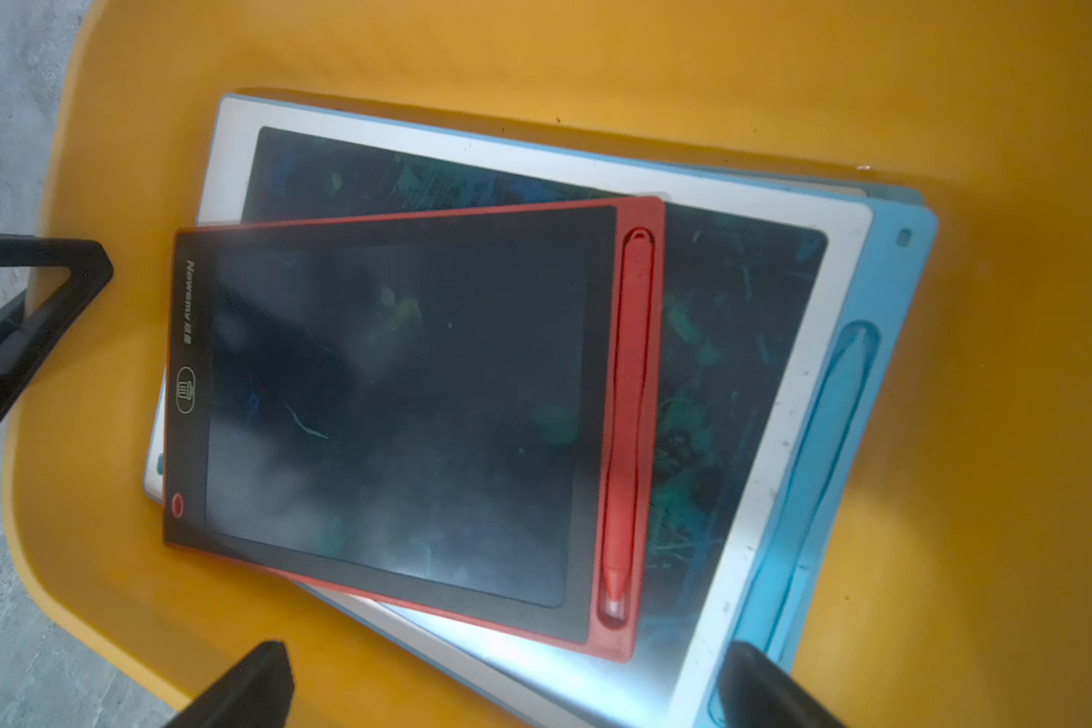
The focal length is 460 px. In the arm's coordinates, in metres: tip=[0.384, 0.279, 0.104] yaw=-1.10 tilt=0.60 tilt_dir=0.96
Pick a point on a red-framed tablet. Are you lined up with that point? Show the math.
Red-framed tablet: pixel (410, 408)
Where the gripper would land if lowered vertically: (575, 574)
Error right in the picture ≈ -0.061 m
Error up in the picture ≈ 0.055 m
Picture right, in the arm's axes = (cos(yaw), sin(yaw)) = (cos(-1.10), sin(-1.10)) = (0.454, -0.891)
Picture up, in the arm's axes = (-sin(yaw), cos(yaw)) = (0.891, 0.454)
Move = error right × picture right + error up × picture up = -0.061 × (0.454, -0.891) + 0.055 × (0.891, 0.454) = (0.021, 0.079) m
Target = tip + move = (0.384, 0.279) + (0.021, 0.079) = (0.405, 0.358) m
Length of the move = √(0.021² + 0.079²) = 0.082 m
Lined up (within 0.02 m)? 0.082 ≥ 0.02, so no
